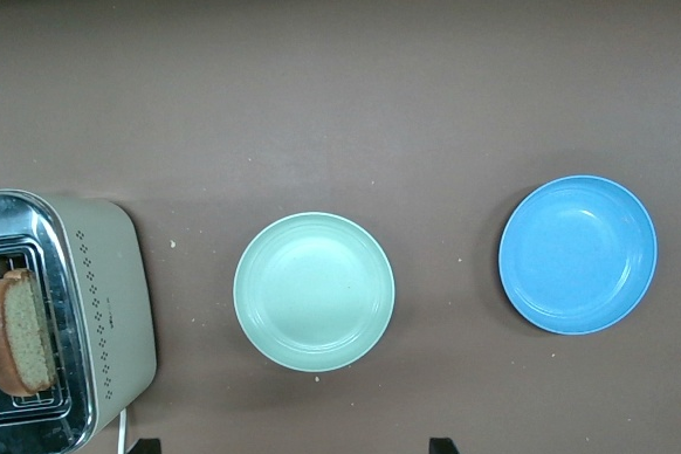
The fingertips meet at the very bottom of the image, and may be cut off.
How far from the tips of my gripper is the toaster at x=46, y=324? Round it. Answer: 34 cm
